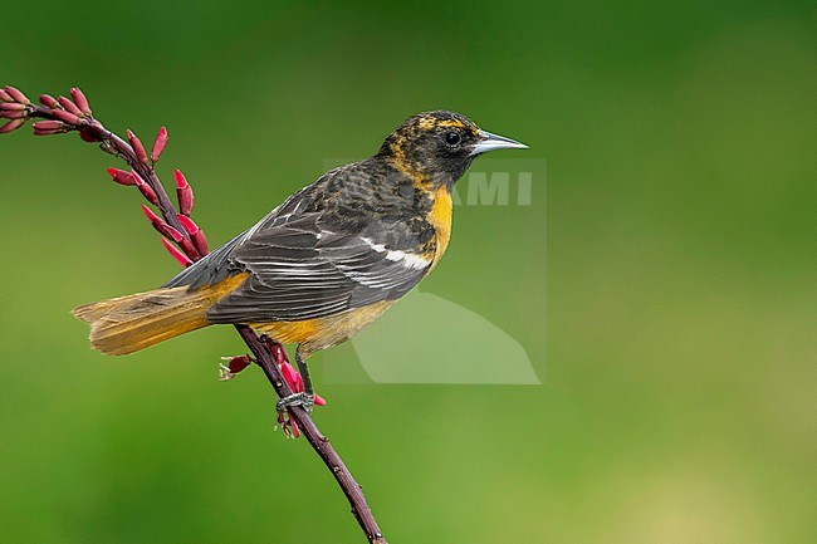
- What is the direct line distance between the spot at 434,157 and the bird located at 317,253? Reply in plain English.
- It's about 6.1 cm.
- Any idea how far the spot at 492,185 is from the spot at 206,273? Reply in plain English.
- The distance is about 14.3 cm.
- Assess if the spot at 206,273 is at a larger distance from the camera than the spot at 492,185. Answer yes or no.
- No
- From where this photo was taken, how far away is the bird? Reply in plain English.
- I'd say 54.8 cm.
